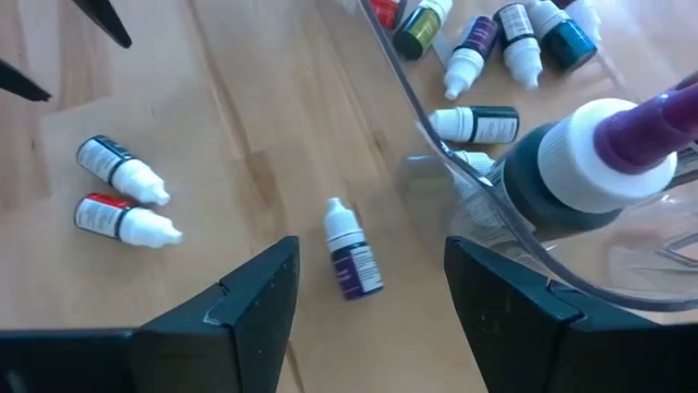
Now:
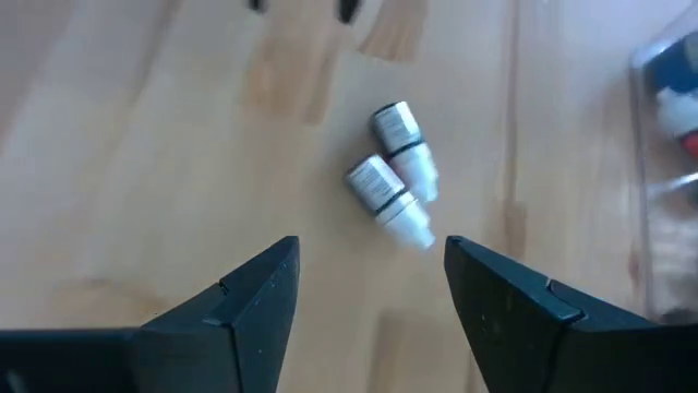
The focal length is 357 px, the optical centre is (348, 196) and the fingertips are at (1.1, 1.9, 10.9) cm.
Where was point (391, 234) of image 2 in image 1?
[137, 248]
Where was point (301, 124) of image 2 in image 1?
[38, 201]
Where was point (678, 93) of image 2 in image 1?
out of view
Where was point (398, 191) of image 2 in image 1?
[121, 212]
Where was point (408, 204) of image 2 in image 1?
[136, 217]
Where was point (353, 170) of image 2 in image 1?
[76, 217]
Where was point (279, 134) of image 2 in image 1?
[18, 224]
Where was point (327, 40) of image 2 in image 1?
[26, 127]
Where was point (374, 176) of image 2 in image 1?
[93, 212]
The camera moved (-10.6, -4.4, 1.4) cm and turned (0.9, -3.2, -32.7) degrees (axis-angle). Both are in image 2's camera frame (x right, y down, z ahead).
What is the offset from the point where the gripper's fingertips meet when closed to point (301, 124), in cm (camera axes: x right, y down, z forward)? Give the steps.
Match in image 1: (38, 201)
Lens distortion: small
With the camera's turn undone = (38, 201) rotated by (-0.9, 3.2, 32.7) degrees = (113, 51)
Disparity in x = 113 - 301 = -188 px
Pixels from centre = 113 - 348 = -235 px
Depth = (focal length * move right - pixels from centre * move ahead) / disparity = (357 * (-10.6) - (-235) * 1.4) / (-188) = (-3784.2 - (-329)) / (-188) = -3455.2 / (-188) = 18.4 cm
Right of the camera = (x - centre x) * depth / focal length = (301 - 348) * 18.4 / 357 = -2.4 cm
Down from the camera = (y - centre y) * depth / focal length = (124 - 196) * 18.4 / 357 = -3.7 cm
Offset = (right, down, depth) - fingertips = (-2.4, -3.7, 18.4) - (1.1, 1.9, 10.9) = (-3.5, -5.6, 7.5) cm
If I closed now, would that point be between the fingertips? no
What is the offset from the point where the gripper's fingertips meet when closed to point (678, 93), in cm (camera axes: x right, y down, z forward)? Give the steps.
Match in image 1: out of view, so can't triangulate
Depth by eye: about 19.7 cm
Right of the camera: about 18.5 cm
Down from the camera: about -5.7 cm
Offset = (right, down, depth) - fingertips = (18.5, -5.7, 19.7) - (1.1, 1.9, 10.9) = (17.4, -7.6, 8.8) cm
If I closed now, would that point be between the fingertips? no
